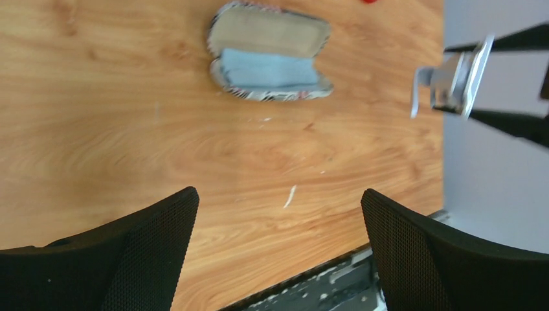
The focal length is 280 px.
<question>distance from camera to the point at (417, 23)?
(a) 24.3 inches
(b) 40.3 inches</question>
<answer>a</answer>
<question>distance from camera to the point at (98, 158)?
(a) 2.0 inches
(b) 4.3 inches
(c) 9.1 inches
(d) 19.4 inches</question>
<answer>c</answer>
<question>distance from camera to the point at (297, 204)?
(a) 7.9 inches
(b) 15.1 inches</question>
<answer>b</answer>
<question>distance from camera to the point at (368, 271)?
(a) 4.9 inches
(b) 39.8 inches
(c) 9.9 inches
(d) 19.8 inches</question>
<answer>d</answer>
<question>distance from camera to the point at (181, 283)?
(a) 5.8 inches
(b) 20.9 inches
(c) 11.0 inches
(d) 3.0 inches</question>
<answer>c</answer>
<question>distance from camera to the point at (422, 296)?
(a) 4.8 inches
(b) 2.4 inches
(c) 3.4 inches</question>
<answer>c</answer>
